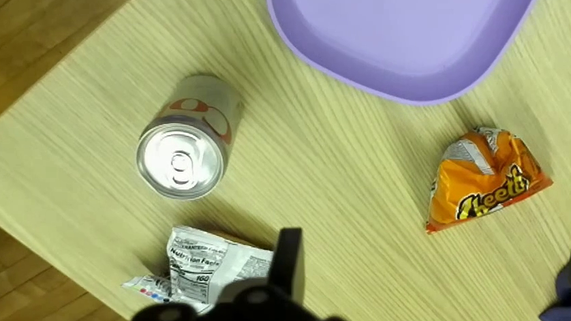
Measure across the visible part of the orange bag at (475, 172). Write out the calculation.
Physical size ≈ 6.5 cm
Endpoints: (461, 137), (492, 212)
Size in the image = √((492 - 461)² + (212 - 137)²) = 81 px
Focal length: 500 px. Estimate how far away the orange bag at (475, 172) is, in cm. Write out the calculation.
Depth = focal length × physical size / size in the image = 500 × 6.5 / 81 = 40.1 cm
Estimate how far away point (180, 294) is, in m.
0.431
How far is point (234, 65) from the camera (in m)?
0.389
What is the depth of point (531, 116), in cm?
42.3
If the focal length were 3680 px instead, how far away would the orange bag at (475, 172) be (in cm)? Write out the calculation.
Depth = focal length × physical size / size in the image = 3680 × 6.5 / 81 = 295.3 cm
